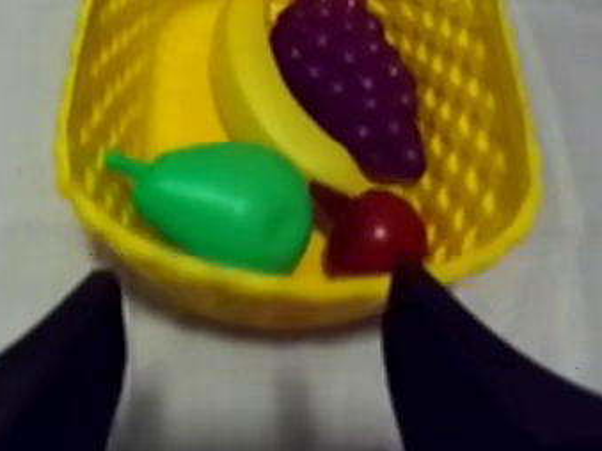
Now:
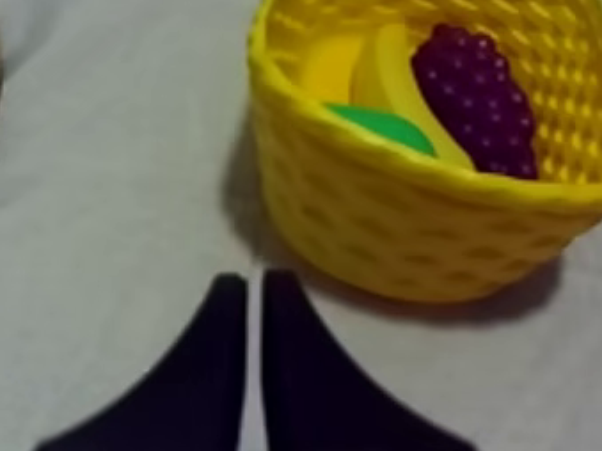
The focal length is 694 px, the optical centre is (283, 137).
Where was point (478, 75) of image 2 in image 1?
[347, 52]
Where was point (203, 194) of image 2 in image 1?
[71, 245]
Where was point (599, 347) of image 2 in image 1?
[506, 331]
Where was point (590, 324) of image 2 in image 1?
[495, 306]
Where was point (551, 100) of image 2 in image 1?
[435, 60]
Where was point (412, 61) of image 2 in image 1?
[272, 38]
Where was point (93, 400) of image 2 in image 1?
out of view
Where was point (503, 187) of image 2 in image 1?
[356, 293]
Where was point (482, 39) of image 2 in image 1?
out of view
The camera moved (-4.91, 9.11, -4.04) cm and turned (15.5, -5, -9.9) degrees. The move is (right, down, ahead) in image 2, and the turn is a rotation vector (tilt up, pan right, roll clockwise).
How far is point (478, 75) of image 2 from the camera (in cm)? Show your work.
In image 1: (347, 52)
Lens distortion: too large to triangulate
Depth ≈ 37.5 cm
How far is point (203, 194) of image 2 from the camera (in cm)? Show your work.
In image 1: (71, 245)
Lens distortion: too large to triangulate
Depth ≈ 34.2 cm
